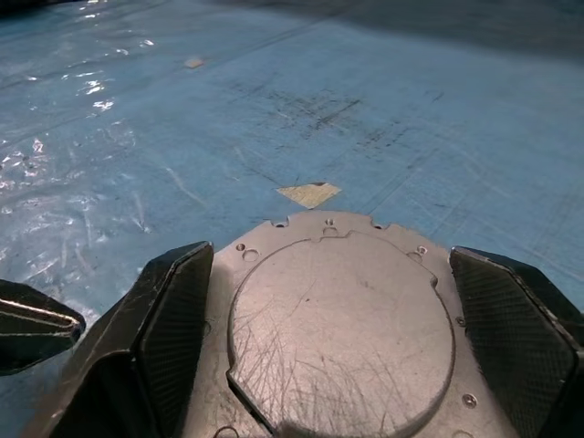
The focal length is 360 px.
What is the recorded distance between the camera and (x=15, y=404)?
0.409 ft

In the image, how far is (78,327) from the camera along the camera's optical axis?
0.096 meters

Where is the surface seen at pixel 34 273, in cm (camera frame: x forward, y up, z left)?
(17.3, -2.5, 12.5)

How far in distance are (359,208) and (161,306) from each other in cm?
14.1

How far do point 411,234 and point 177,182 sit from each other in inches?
6.11

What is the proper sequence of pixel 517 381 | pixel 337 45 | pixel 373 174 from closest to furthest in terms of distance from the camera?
pixel 517 381 → pixel 373 174 → pixel 337 45

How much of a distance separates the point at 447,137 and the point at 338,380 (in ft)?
0.689

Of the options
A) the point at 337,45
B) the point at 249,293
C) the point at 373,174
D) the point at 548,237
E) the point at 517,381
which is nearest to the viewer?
the point at 517,381

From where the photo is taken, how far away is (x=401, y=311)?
87 mm

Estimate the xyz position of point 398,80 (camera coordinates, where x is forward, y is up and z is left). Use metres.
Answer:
(0.310, 0.123, -0.094)

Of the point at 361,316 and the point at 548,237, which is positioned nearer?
the point at 361,316

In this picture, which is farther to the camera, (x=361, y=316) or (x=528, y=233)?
(x=528, y=233)

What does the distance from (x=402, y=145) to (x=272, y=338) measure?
18.8 centimetres

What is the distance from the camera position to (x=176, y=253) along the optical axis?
0.293 ft

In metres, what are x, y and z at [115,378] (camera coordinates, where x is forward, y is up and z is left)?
(0.057, -0.025, 0.028)

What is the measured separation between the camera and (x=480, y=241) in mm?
170

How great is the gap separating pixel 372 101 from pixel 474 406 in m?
0.249

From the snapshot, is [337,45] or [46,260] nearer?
[46,260]

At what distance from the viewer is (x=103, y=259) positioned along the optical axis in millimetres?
177

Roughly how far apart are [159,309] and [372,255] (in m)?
0.059

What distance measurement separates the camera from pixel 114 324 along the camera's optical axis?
0.206ft

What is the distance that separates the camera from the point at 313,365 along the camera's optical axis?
0.254 feet

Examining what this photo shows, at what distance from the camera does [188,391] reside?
0.248 feet
